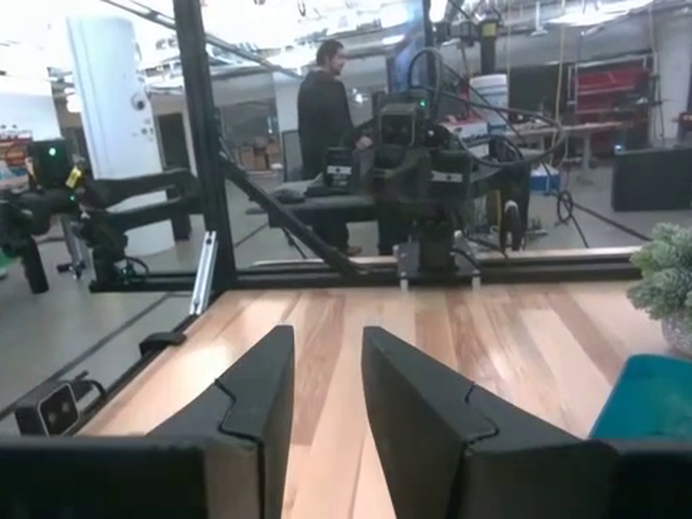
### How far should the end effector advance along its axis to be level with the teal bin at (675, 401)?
18.5 cm

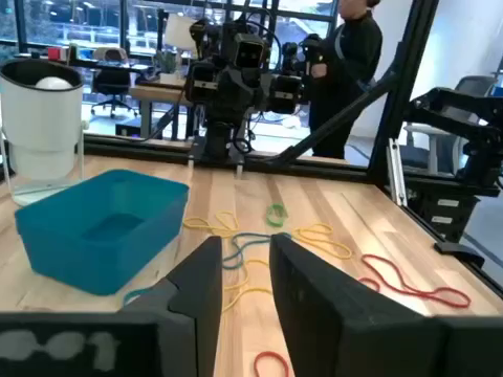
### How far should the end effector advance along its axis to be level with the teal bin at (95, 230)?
31.5 cm

